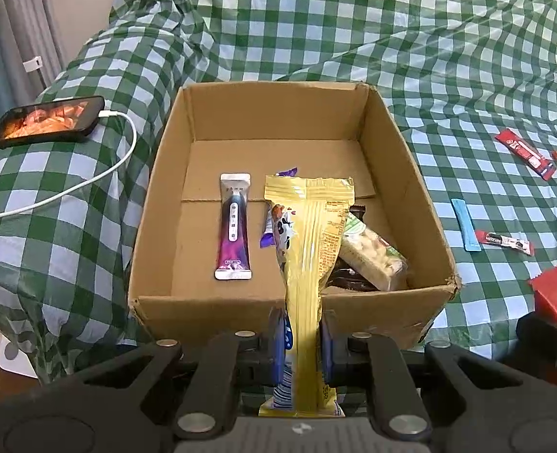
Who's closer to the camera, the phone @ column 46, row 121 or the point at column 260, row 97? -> It looks like the phone @ column 46, row 121 is nearer.
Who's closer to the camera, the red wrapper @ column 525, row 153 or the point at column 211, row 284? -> It looks like the point at column 211, row 284 is nearer.
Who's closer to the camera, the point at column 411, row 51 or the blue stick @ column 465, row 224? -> It looks like the blue stick @ column 465, row 224 is nearer.
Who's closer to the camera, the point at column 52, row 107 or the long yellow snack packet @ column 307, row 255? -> It looks like the long yellow snack packet @ column 307, row 255 is nearer.
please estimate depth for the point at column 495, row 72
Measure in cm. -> About 64.2cm from the camera.
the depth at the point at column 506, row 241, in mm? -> 438mm or so.
